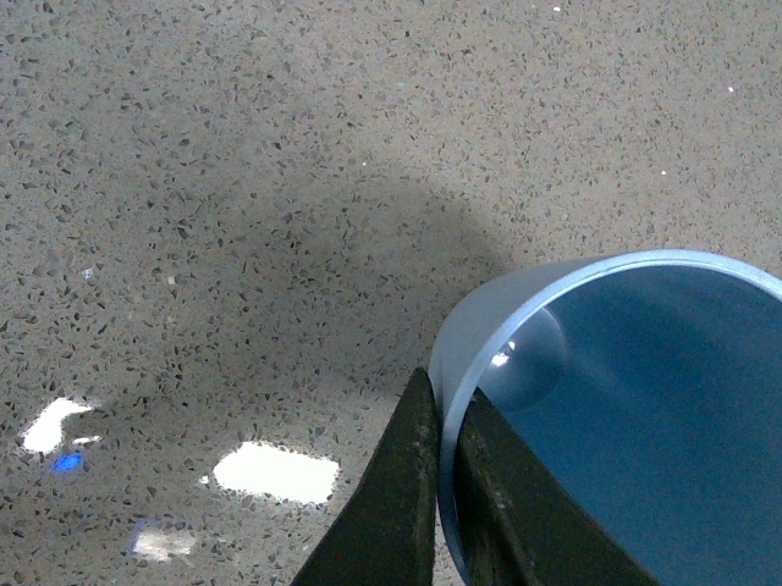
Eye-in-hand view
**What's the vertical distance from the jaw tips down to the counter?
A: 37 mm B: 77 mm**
B

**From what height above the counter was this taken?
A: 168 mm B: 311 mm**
A

